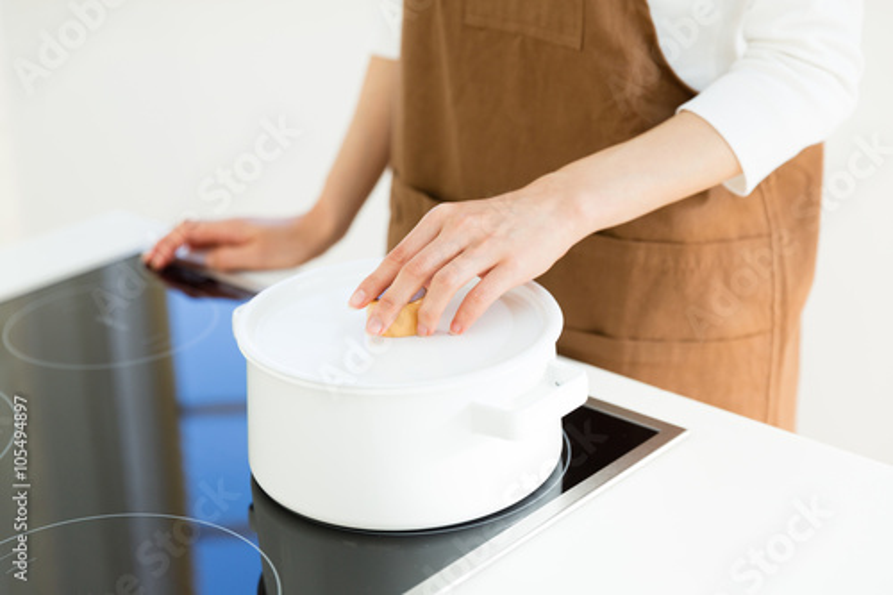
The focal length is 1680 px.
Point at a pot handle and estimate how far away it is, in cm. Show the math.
Position in the image: (534, 404)
Edge pixels: (477, 431), (588, 379)
Size in pixels = √((588 - 477)² + (431 - 379)²) = 123 px
Physical size ≈ 8.1 cm
Depth = focal length × physical size / size in pixels = 1680 × 8.1 / 123 = 110.6 cm
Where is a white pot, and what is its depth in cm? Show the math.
Position in the image: (399, 404)
Edge pixels: (249, 393), (574, 408)
Size in pixels = √((574 - 249)² + (408 - 393)²) = 325 px
Physical size ≈ 21.9 cm
Depth = focal length × physical size / size in pixels = 1680 × 21.9 / 325 = 113.2 cm
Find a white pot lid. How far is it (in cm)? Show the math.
Position in the image: (384, 363)
Edge pixels: (234, 331), (556, 338)
Size in pixels = √((556 - 234)² + (338 - 331)²) = 322 px
Physical size ≈ 22.5 cm
Depth = focal length × physical size / size in pixels = 1680 × 22.5 / 322 = 117.4 cm
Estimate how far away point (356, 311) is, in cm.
122.9
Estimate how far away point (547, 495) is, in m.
1.193
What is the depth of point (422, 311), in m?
1.187
